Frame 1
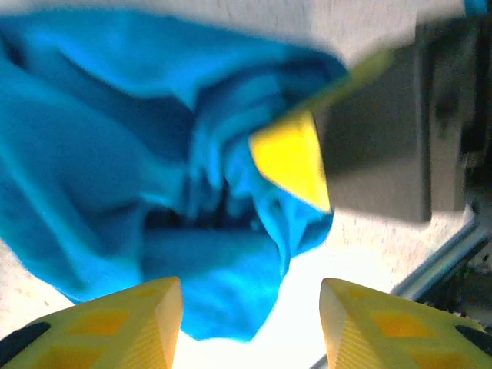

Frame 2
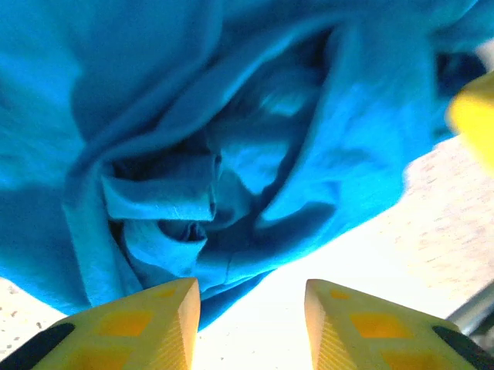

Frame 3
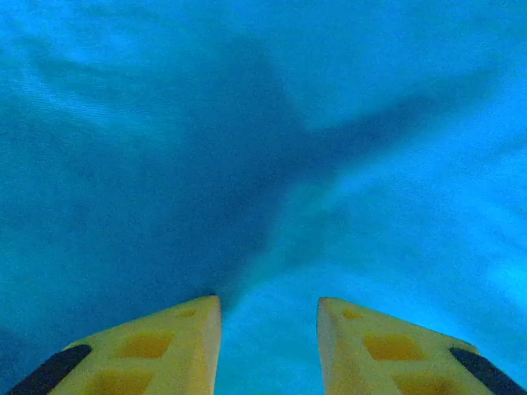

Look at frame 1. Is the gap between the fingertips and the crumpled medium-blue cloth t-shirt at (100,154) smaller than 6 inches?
Yes.
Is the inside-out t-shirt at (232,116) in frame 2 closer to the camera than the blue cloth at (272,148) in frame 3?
No.
